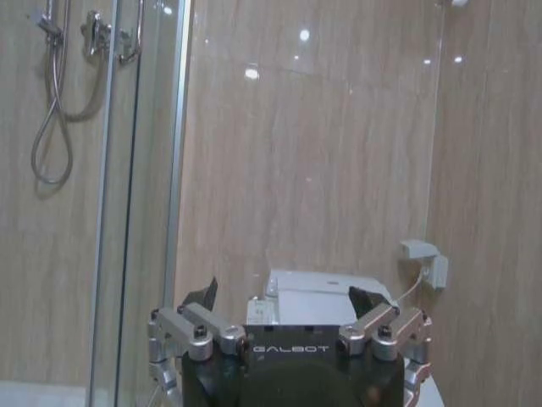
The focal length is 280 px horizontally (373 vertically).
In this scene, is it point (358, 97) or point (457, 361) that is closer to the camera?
point (457, 361)

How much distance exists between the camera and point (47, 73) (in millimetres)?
1037

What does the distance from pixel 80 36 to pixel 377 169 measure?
1.252 metres

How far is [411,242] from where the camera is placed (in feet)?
3.611

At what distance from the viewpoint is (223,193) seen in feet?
3.672

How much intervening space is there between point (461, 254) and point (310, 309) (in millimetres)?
625

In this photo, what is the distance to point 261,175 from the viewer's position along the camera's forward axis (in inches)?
44.61

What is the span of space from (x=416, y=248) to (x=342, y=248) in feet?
0.926

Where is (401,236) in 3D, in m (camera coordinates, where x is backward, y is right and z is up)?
(-1.197, 0.566, -0.096)

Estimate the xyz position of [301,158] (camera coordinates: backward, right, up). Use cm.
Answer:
(-114.9, 12.0, 15.2)

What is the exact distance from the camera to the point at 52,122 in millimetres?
1062

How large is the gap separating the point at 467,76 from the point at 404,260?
593 mm

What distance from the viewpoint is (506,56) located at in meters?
0.875

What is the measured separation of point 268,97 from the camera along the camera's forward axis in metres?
1.135

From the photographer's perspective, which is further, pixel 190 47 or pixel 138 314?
pixel 190 47

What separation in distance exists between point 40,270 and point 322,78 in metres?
1.256

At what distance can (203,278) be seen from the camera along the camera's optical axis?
3.605 ft

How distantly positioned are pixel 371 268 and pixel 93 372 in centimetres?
101.2

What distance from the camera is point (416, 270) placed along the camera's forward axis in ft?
3.927

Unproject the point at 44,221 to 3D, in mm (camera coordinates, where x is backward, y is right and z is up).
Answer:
(-1070, -885, -44)
